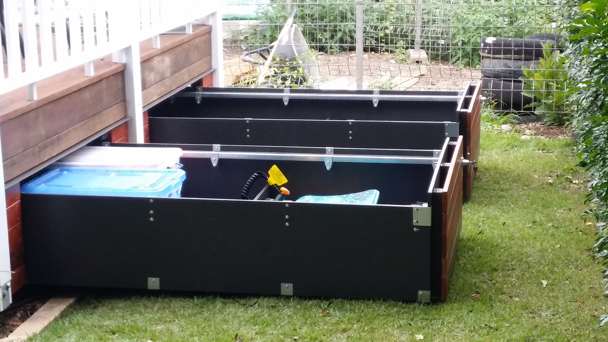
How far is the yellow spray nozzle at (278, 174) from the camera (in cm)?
400.8
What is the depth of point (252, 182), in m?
3.910
